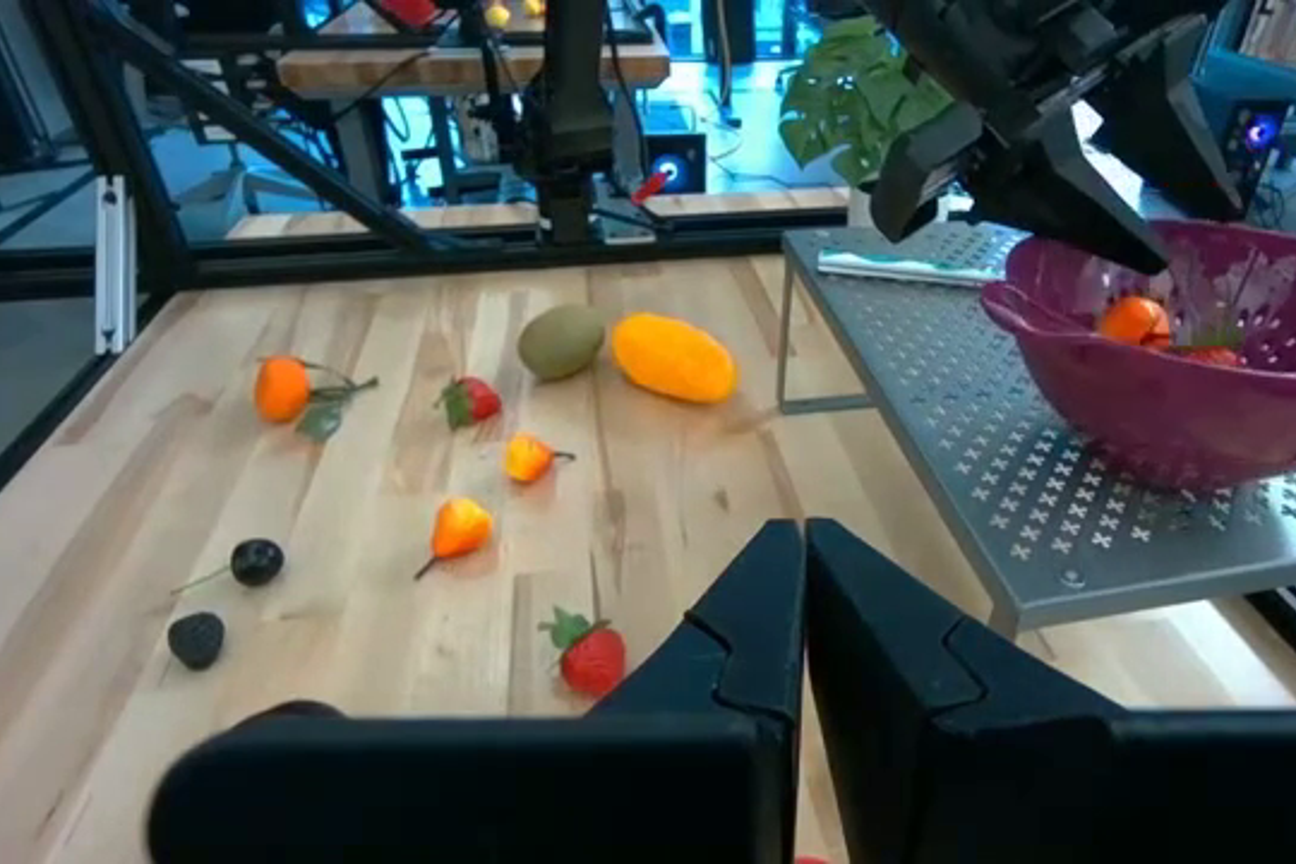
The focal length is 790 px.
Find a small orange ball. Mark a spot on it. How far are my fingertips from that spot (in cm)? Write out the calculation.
Where the fingertips would meet: at (815, 561), depth ≈ 10.9 cm
Small orange ball: at (1138, 325), depth ≈ 32.4 cm
Forward = object depth - fingertip depth = 32.4 - 10.9 = 21.5 cm
Right of the fingertips ≈ 15.6 cm
Down from the fingertips ≈ -6.1 cm
Distance = √(forward² + right² + down²) = √(21.5² + 15.6² + (-6.1)²) = 27.3 cm
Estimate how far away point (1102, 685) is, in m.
0.389
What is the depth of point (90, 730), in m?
0.355
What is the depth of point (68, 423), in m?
0.545
